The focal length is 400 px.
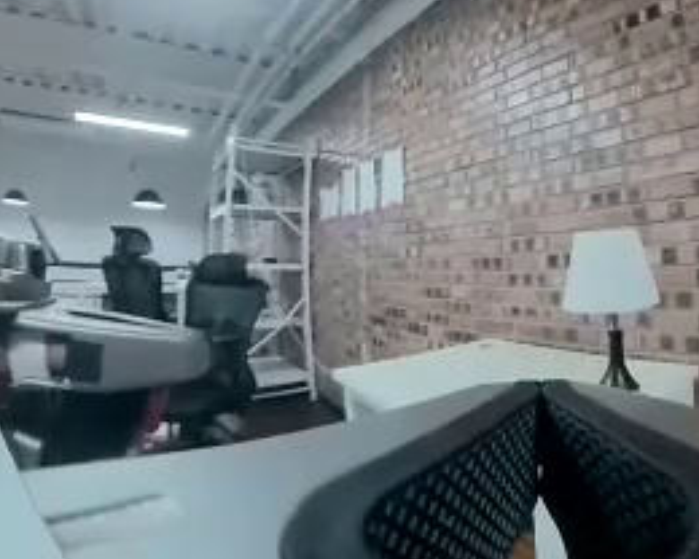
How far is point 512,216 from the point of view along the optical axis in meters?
1.357

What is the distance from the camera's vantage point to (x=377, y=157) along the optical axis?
2291mm

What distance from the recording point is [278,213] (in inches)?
128.34

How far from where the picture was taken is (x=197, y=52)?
3.833m

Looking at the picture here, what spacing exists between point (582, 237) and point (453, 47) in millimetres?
1312

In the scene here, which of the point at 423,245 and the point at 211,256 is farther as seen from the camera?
the point at 211,256

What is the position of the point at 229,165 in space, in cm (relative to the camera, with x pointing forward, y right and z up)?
(299.1, -87.0, 76.3)

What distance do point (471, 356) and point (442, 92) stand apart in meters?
1.182

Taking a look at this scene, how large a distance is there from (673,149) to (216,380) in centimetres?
215.3

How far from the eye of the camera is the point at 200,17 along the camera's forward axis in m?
3.222

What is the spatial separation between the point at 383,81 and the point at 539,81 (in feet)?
4.121

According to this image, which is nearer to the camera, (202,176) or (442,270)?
(442,270)

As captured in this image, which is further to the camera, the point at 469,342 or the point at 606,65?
the point at 469,342

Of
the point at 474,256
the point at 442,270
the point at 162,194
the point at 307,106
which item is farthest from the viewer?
the point at 162,194

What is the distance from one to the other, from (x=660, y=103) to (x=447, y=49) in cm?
114.2

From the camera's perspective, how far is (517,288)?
1361 mm

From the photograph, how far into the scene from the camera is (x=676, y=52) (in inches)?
28.08

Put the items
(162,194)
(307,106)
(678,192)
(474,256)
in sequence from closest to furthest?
(678,192)
(474,256)
(307,106)
(162,194)

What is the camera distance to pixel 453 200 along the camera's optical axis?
1.671 metres

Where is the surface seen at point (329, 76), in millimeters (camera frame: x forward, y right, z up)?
(3065, -244, 1542)

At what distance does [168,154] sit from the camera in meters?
5.381

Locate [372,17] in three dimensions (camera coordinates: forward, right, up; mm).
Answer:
(2410, 28, 1690)

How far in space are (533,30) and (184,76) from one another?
4208 millimetres
